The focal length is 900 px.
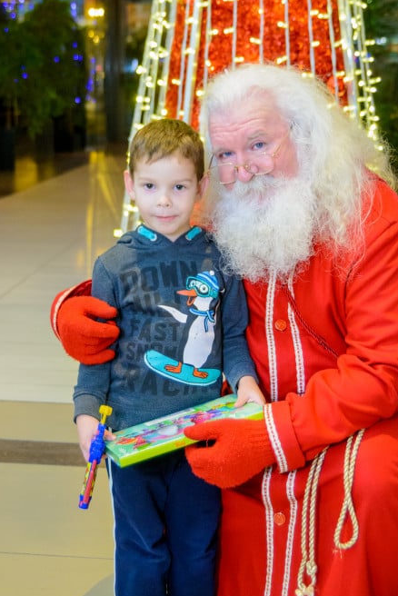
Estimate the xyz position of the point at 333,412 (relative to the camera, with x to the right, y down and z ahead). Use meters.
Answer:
(0.26, 0.22, 1.76)

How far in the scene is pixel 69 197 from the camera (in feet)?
29.7

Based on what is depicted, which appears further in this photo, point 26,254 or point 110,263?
point 26,254

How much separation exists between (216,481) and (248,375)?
0.26 metres

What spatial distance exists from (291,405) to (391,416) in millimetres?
203

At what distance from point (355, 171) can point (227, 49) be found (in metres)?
1.77

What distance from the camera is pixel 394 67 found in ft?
43.5

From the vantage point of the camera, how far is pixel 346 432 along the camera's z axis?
5.79 ft

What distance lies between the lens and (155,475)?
1940 mm

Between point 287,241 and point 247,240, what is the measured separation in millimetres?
92

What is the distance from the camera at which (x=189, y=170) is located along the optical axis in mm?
1913

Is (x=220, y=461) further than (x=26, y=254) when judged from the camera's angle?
No

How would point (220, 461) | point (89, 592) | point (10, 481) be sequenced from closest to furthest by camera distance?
point (220, 461) < point (89, 592) < point (10, 481)

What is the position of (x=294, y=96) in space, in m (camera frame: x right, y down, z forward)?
(0.21, -0.43, 1.91)

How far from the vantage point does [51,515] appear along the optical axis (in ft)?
8.70

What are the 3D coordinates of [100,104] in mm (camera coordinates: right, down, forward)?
(-1670, -3270, 15066)

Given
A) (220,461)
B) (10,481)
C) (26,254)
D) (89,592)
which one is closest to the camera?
(220,461)

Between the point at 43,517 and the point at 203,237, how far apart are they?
1.10m

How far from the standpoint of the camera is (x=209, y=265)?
198cm

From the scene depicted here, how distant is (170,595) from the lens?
6.49 ft

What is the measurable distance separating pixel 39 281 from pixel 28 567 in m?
3.29

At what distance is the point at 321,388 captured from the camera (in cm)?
179
